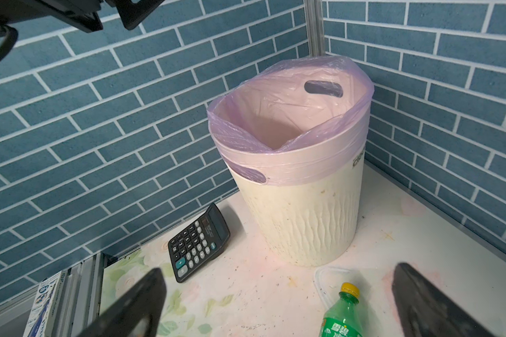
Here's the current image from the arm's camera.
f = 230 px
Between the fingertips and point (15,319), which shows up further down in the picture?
point (15,319)

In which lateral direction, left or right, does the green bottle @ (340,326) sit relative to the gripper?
right

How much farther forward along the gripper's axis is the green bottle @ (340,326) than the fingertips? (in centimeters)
12.9

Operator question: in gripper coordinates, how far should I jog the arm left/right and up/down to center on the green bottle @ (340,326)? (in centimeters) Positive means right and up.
[9.6, -29.0]

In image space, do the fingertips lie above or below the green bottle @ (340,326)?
above

